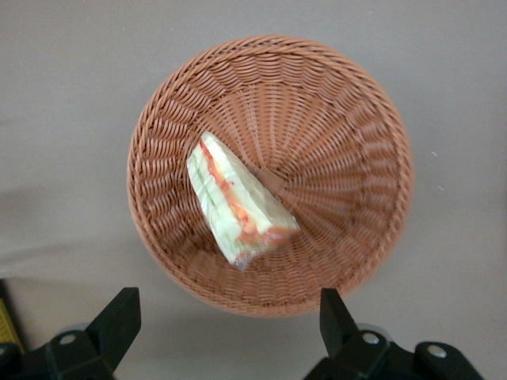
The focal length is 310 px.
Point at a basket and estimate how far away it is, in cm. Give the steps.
Position in the image: (356, 104)
Opposite edges: (170, 275), (369, 76)
Span in pixels = sqrt((369 - 170)^2 + (275 - 76)^2) = 281 px
Real span ≈ 29.1 cm
Distance = focal length * real span / span in pixels = 310 * 29.1 / 281 = 32.1 cm
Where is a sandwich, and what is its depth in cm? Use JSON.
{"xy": [238, 202], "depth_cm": 26.7}
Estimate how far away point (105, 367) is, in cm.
8.5
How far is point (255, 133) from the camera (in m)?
0.345
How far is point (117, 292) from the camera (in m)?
0.415
